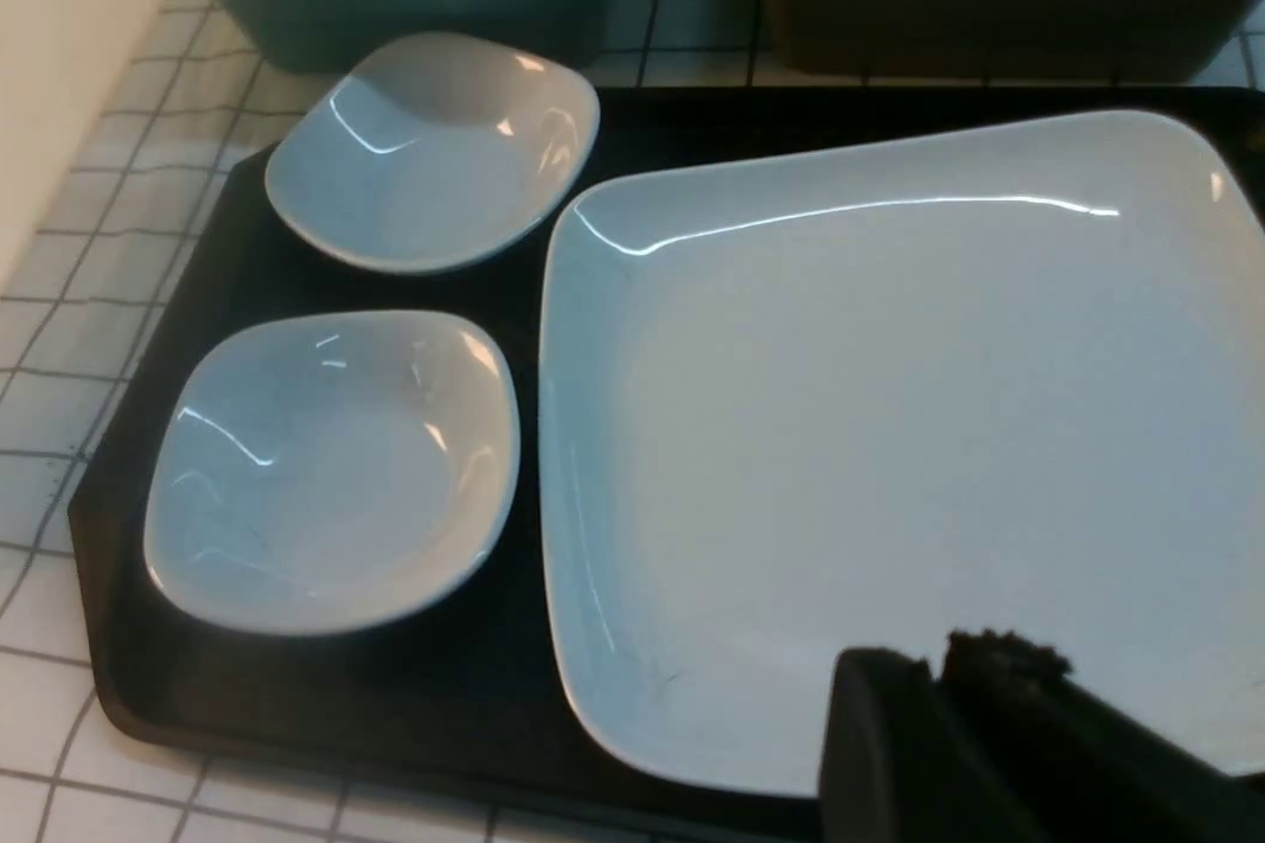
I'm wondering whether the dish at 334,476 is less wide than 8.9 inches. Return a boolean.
true
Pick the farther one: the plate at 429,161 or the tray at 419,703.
I think the plate.
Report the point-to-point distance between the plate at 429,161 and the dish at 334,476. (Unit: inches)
That's roughly 6.3 inches.
